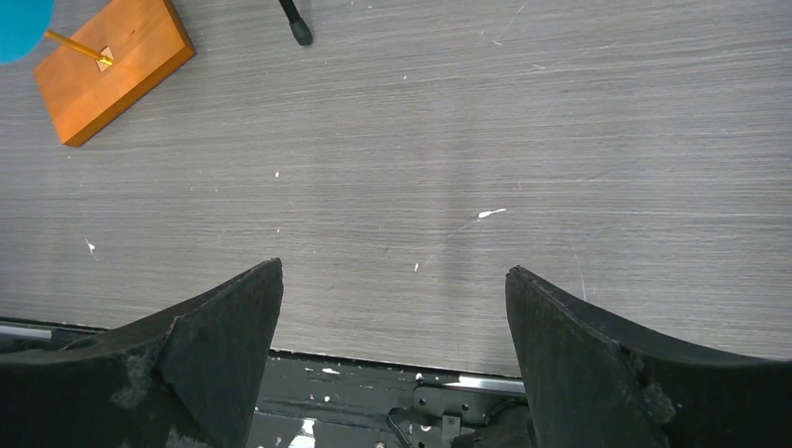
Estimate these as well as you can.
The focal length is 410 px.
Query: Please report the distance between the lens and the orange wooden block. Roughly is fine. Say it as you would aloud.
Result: nineteen inches
